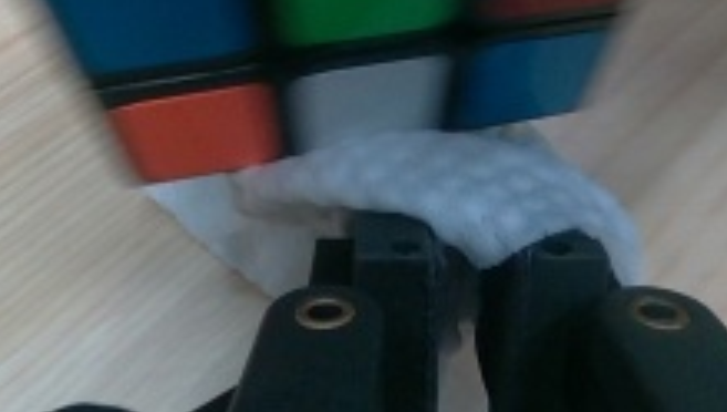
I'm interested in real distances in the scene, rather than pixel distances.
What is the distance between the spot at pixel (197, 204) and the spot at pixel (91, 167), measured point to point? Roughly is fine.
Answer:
26 mm
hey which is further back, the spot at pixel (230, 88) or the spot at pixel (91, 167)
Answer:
the spot at pixel (91, 167)
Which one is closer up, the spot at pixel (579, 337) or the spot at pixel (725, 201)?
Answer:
the spot at pixel (579, 337)
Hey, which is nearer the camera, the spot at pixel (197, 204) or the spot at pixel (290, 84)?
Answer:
the spot at pixel (290, 84)
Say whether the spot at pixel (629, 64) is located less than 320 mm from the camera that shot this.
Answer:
yes
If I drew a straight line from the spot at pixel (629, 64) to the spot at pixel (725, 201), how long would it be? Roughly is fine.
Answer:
34 mm
